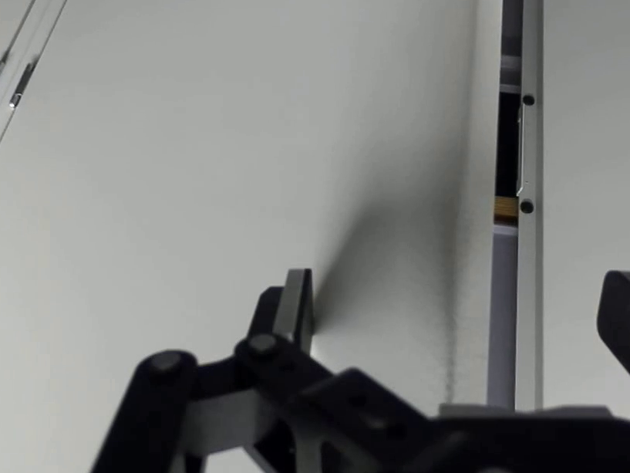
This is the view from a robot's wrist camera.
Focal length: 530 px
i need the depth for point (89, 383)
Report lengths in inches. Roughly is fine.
Its depth is about 21 inches.
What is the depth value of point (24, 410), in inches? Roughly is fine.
Looks like 21 inches.
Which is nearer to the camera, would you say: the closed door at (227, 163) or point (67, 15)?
The closed door at (227, 163) is in front.
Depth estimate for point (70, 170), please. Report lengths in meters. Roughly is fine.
Point (70, 170) sits about 0.62 meters away.
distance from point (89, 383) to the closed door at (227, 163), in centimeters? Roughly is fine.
That's roughly 27 centimeters.
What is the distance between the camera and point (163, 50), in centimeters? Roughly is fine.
About 68 centimeters.
